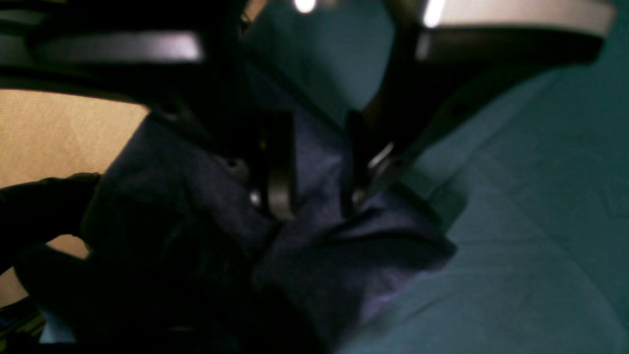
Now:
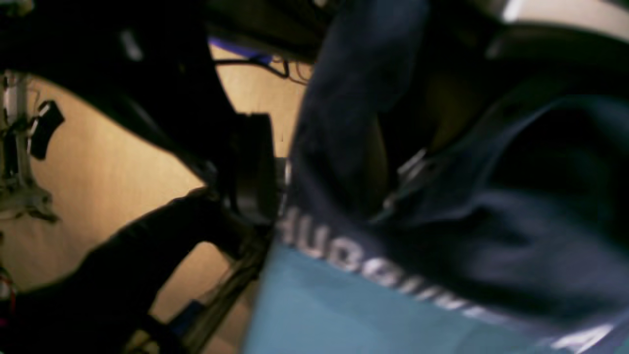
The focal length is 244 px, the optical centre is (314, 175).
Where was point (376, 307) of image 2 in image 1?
out of view
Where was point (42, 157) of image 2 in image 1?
out of view
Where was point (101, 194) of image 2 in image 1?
out of view
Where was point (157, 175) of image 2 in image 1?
[43, 145]
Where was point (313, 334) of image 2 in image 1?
out of view
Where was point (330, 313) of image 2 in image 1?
out of view
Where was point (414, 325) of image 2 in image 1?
out of view
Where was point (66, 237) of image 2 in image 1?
out of view
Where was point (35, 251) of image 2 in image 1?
out of view
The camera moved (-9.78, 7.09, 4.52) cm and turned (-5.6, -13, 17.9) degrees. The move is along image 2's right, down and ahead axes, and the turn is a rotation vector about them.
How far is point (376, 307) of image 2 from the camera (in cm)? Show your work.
In image 1: out of view, so can't triangulate
Estimated depth ≈ 22.7 cm
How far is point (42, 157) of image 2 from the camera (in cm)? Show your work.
In image 1: out of view, so can't triangulate
Estimated depth ≈ 135.4 cm
